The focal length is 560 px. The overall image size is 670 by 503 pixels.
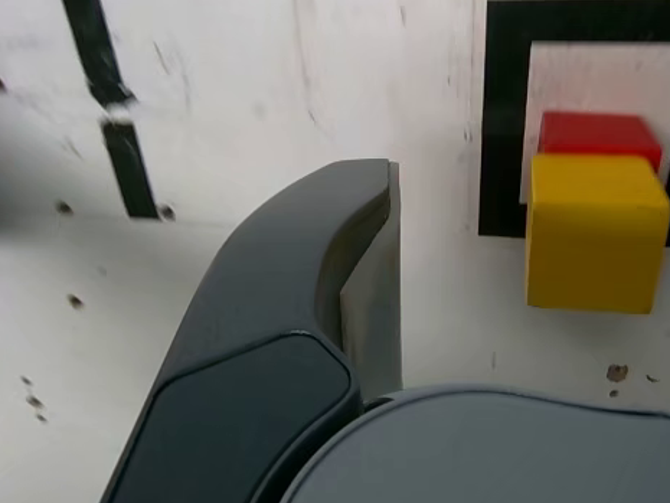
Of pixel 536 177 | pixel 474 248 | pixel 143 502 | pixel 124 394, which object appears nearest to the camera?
pixel 143 502

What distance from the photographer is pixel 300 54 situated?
0.807ft

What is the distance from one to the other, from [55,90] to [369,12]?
6.64 inches

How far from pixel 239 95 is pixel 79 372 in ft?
0.814

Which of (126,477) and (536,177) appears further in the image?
(536,177)

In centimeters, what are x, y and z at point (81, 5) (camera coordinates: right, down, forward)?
(-11.7, -11.4, 26.5)

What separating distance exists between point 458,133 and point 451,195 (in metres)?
0.030

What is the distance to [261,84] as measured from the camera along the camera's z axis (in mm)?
259

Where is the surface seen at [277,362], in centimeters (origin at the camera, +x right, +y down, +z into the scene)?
(-0.7, 1.4, 7.4)

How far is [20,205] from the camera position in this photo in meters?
0.340

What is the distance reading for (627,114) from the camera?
21.8 centimetres

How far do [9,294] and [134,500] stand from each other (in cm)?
37.4

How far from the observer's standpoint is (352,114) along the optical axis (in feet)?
0.830

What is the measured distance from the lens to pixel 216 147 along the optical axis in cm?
28.2

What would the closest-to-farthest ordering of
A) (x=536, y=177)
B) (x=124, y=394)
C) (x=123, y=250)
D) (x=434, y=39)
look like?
1. (x=536, y=177)
2. (x=434, y=39)
3. (x=123, y=250)
4. (x=124, y=394)

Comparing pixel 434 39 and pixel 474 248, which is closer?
pixel 434 39

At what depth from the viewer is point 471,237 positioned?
26.6 cm

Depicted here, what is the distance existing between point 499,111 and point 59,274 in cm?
28.1

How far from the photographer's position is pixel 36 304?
0.381 meters

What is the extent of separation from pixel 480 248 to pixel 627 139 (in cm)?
8.9

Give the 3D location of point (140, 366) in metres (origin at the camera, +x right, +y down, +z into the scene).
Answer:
(-0.128, 0.076, 0.383)

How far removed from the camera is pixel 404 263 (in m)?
0.284

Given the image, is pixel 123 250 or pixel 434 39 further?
pixel 123 250
